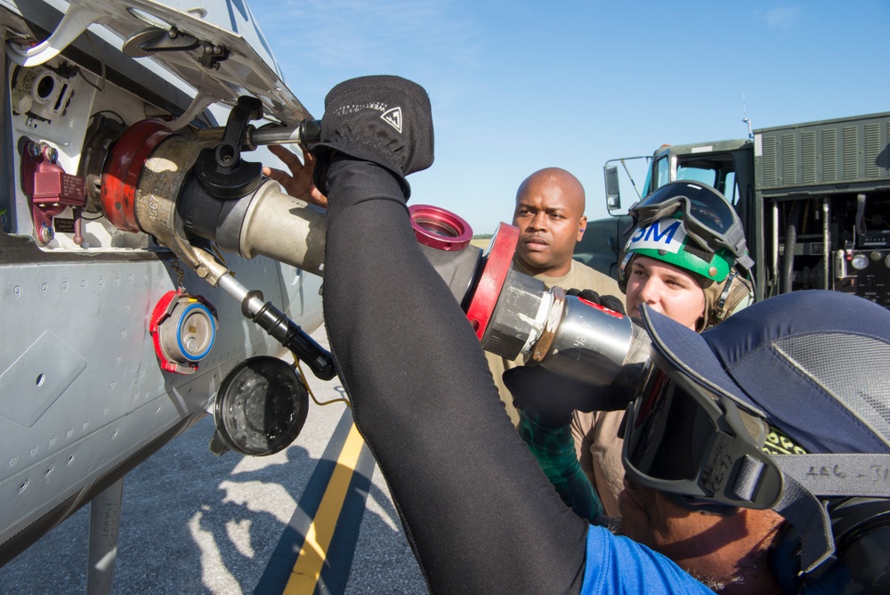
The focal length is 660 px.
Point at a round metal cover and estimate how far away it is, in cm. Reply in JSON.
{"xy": [261, 406], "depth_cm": 95.0}
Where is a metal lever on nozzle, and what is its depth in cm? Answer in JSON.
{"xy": [280, 328], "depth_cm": 85.0}
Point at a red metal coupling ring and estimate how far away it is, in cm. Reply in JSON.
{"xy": [492, 277], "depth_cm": 71.6}
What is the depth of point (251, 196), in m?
0.79
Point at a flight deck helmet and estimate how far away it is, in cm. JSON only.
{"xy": [692, 243], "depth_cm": 106.5}
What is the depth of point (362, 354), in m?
0.55
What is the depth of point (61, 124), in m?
0.78
